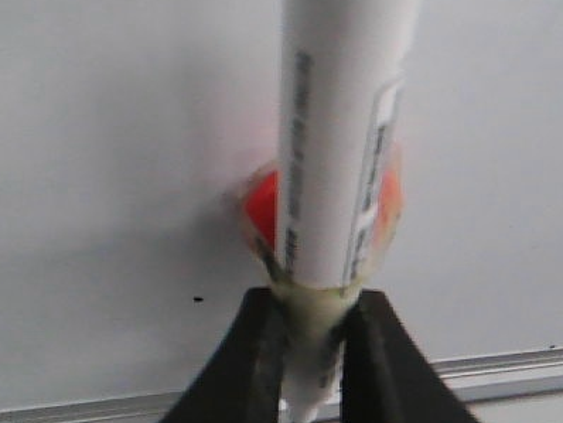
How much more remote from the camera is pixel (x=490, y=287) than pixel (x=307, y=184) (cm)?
9.9 cm.
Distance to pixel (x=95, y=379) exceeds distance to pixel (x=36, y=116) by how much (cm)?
7.0 cm.
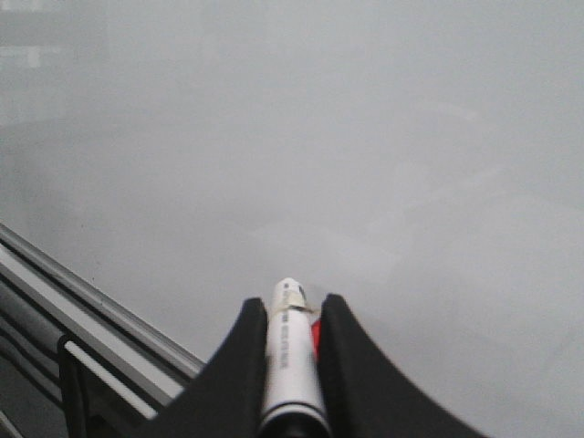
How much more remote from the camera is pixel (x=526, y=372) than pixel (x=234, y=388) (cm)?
12.4 cm.
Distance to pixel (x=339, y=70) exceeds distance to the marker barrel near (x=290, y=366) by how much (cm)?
11.6 cm.
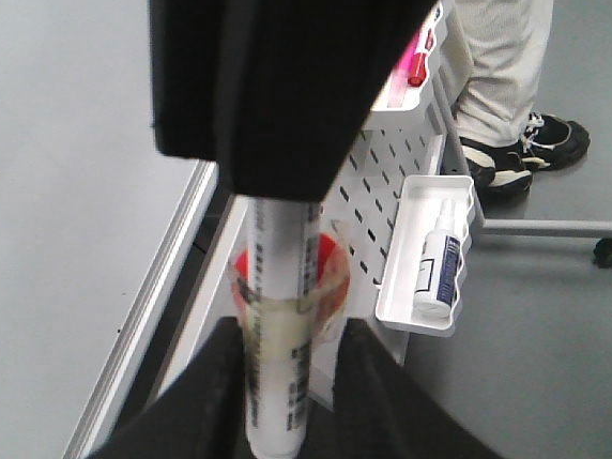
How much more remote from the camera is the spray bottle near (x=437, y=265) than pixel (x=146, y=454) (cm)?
52.4 cm.
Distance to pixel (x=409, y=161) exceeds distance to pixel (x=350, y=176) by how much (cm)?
16.4 cm.
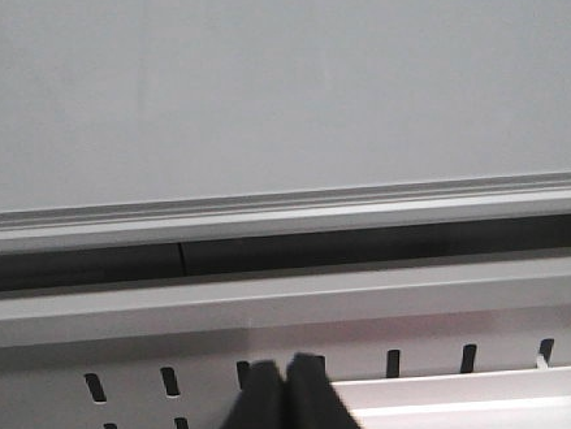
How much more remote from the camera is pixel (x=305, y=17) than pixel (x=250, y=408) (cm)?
13.6 cm.
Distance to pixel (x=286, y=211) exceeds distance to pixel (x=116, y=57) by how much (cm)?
3.7 cm.
